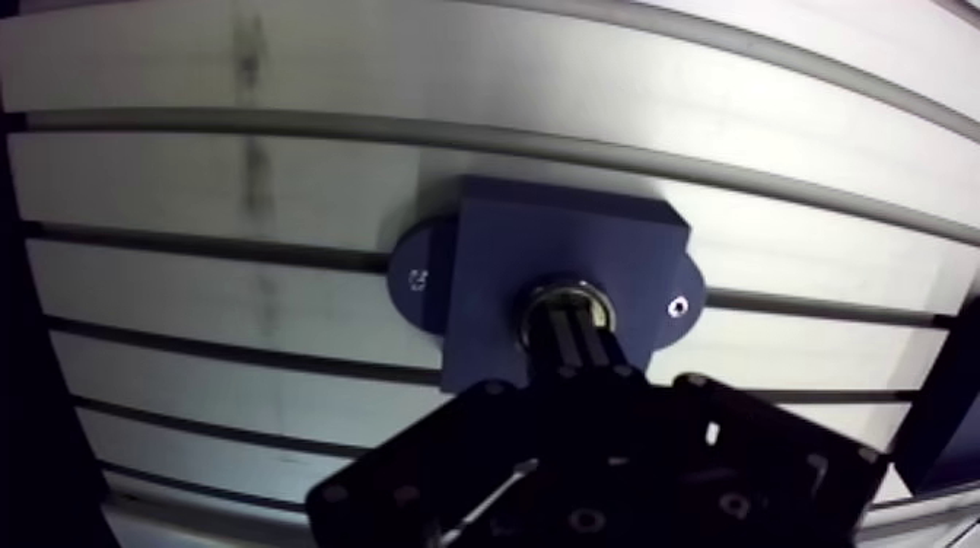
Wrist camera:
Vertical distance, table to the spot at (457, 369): 1.0 inches
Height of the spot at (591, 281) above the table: 1.0 inches
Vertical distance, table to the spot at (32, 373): 0.7 inches
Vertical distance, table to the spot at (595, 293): 1.1 inches
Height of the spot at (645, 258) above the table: 0.9 inches
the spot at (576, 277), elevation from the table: 1.0 inches
